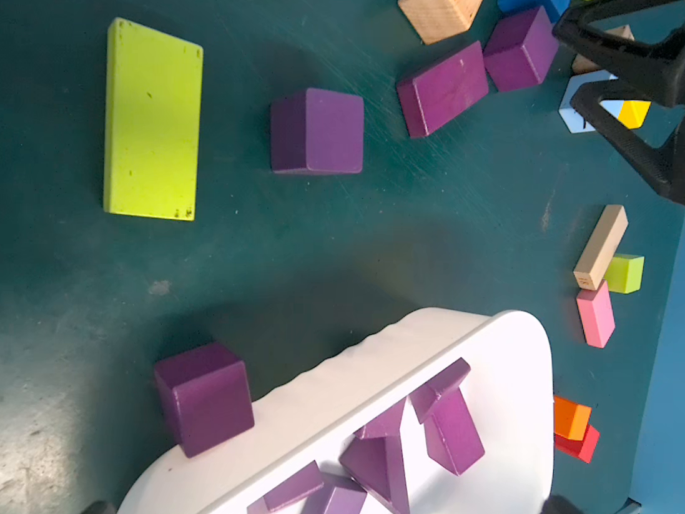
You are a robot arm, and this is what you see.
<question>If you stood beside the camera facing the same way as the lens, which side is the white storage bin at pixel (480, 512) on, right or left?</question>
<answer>right</answer>
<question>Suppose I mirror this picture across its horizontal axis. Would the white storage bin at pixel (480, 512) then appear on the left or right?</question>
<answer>right</answer>
